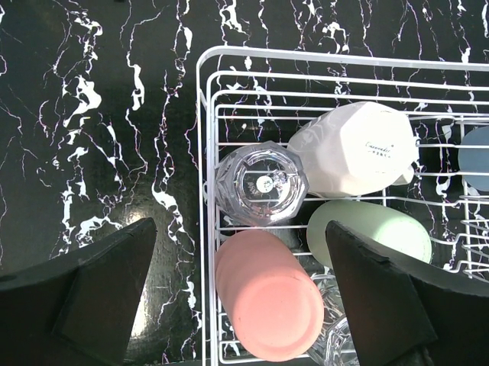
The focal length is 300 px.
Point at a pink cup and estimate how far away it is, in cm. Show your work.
Location: (272, 301)
Opposite edges: (228, 314), (307, 274)
Apparent size = √((307 - 228)² + (314 - 274)²) = 89 px
Actual size ≈ 5.7 cm
Depth = focal length · actual size / apparent size = 300 · 5.7 / 89 = 19.2 cm
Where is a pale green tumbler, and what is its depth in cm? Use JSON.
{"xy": [386, 225], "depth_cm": 22.3}
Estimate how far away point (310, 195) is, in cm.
34.5
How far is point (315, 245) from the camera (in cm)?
30.5
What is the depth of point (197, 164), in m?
0.332
